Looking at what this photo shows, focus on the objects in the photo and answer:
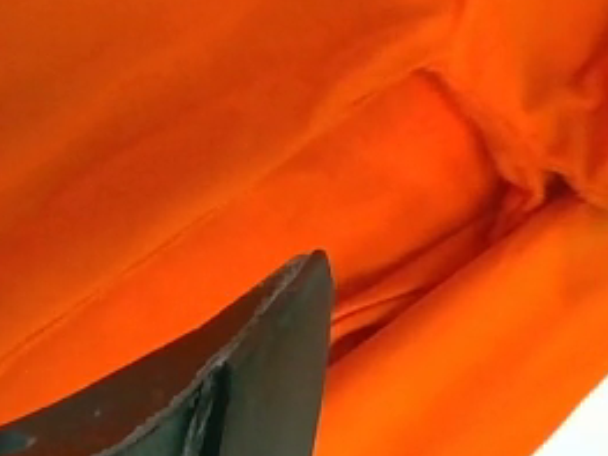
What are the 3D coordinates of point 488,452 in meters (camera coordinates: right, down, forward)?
(0.056, 0.068, 0.273)

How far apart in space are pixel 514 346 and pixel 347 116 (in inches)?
3.45

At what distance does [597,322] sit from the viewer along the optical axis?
27.8cm

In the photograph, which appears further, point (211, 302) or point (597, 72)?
point (597, 72)

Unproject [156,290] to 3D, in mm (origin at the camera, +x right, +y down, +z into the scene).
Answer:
(-31, 13, 210)

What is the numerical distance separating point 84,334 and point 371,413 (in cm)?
7.7

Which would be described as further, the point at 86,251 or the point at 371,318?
the point at 371,318

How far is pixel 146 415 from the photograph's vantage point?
0.09m

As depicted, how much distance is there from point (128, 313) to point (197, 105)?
4.8cm

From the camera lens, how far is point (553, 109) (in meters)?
0.23

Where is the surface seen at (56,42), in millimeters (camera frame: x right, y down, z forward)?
(-46, -36, 183)

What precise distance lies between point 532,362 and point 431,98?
0.292 ft

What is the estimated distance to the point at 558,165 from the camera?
0.769 feet

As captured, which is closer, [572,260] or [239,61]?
[239,61]

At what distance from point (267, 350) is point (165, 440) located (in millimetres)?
29

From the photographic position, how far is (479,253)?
0.25 m

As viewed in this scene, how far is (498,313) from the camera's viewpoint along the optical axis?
0.821 feet

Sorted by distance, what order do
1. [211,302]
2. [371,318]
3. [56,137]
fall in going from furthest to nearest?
[371,318] > [211,302] > [56,137]

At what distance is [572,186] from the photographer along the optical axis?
240mm

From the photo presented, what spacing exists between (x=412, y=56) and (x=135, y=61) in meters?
0.06

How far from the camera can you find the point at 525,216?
0.808 feet

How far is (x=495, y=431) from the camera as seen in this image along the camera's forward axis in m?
0.27

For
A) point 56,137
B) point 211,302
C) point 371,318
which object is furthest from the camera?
point 371,318
